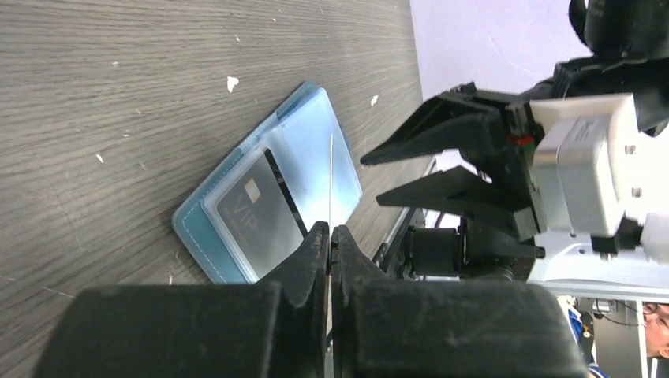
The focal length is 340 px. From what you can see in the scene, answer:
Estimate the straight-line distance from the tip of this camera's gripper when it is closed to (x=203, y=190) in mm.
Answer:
61

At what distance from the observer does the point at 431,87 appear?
63.8 cm

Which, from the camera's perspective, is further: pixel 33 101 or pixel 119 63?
pixel 119 63

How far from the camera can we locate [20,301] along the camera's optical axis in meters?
0.098

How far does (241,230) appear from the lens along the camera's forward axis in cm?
17.2

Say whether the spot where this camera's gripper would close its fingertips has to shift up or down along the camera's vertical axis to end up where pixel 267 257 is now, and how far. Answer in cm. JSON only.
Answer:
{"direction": "down", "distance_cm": 1.9}

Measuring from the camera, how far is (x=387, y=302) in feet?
0.109

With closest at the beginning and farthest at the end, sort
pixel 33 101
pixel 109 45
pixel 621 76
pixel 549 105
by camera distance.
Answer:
pixel 33 101 → pixel 109 45 → pixel 549 105 → pixel 621 76

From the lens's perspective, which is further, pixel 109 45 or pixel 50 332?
pixel 109 45

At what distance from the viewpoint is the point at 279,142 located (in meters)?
0.198

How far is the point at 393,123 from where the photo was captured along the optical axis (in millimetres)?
451

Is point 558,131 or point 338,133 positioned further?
point 338,133

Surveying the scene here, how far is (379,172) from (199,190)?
0.263m

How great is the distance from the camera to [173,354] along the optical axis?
0.099 feet

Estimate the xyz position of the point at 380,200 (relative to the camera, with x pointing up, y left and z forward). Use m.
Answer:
(-0.008, -0.040, 0.297)

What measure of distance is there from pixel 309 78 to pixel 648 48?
0.202 meters

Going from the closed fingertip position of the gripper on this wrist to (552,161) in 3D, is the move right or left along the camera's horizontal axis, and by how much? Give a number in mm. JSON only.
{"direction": "right", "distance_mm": 93}

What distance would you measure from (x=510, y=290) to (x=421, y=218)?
49.8 centimetres

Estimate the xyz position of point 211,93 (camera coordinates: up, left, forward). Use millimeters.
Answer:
(49, 61, 169)

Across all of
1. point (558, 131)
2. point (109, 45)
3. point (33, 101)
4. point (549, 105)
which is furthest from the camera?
point (549, 105)

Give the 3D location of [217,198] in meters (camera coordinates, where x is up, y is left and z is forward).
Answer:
(-0.004, 0.054, 0.157)

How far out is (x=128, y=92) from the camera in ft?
0.429

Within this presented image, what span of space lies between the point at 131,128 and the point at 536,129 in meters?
0.197

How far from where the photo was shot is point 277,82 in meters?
0.220

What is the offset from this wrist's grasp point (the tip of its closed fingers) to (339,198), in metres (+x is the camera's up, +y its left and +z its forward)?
(0.013, -0.006, 0.109)

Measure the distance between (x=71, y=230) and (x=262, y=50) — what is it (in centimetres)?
14.5

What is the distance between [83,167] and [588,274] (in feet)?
1.416
